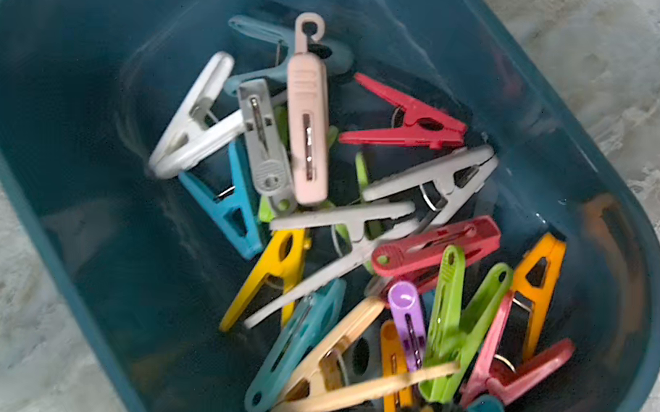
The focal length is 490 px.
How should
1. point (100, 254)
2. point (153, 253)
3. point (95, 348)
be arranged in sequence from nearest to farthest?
point (95, 348)
point (100, 254)
point (153, 253)

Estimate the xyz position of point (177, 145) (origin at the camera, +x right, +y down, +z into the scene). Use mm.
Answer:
(-65, -26, 231)

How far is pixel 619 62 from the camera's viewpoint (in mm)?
204

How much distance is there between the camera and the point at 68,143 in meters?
0.220

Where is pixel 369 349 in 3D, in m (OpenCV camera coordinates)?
(0.019, 0.054, 0.209)

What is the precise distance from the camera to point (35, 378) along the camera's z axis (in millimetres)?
249

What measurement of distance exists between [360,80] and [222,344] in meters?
0.121

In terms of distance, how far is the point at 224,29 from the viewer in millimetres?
238

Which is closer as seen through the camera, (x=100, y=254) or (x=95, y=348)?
(x=95, y=348)

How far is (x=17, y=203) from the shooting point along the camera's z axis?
0.187 m

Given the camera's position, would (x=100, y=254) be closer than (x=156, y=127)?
Yes

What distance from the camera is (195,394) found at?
0.643ft

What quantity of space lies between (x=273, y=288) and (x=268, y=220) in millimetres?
28

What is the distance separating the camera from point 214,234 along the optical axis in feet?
0.769

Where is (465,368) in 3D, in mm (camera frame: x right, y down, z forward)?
(55, 60, 194)

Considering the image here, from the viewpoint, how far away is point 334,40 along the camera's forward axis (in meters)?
0.227

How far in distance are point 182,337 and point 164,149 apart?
7.6 centimetres

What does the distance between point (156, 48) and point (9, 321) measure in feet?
0.433

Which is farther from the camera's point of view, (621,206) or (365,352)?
(365,352)

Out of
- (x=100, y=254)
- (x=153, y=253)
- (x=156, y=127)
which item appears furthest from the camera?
(x=156, y=127)

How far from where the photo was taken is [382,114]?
223mm

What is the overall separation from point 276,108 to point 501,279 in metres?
0.118

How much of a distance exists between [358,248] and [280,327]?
0.050 metres
